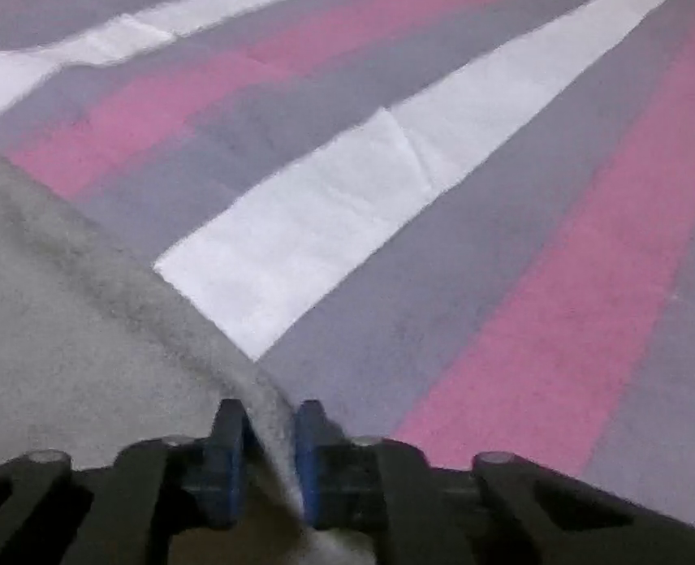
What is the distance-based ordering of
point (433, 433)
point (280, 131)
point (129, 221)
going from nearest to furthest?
1. point (433, 433)
2. point (129, 221)
3. point (280, 131)

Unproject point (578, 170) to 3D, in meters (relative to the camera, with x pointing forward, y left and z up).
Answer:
(0.310, -0.125, 0.059)

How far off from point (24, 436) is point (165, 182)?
0.14 metres

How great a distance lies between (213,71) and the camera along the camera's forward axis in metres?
0.33

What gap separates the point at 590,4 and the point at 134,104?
17.78 inches

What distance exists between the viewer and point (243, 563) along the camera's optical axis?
0.13 meters

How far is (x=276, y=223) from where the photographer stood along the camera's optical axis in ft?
0.82

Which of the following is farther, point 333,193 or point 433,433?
point 333,193

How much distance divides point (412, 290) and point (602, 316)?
0.272ft

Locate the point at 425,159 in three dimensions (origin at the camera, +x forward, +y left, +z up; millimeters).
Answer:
(294, -38, 59)

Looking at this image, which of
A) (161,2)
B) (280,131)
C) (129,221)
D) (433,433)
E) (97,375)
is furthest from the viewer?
(161,2)

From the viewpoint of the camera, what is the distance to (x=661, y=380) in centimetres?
22.3

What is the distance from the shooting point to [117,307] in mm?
181

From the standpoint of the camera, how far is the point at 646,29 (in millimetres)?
505

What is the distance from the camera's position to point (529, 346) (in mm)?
225

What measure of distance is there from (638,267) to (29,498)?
0.27 metres

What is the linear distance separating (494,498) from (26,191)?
191 mm

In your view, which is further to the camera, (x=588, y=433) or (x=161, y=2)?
(x=161, y=2)

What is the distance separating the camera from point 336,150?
28.9 cm

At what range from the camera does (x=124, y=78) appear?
1.021 ft

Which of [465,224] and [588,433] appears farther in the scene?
[465,224]

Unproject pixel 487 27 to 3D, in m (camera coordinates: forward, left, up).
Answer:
(0.424, -0.108, 0.188)

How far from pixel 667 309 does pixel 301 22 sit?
285 mm
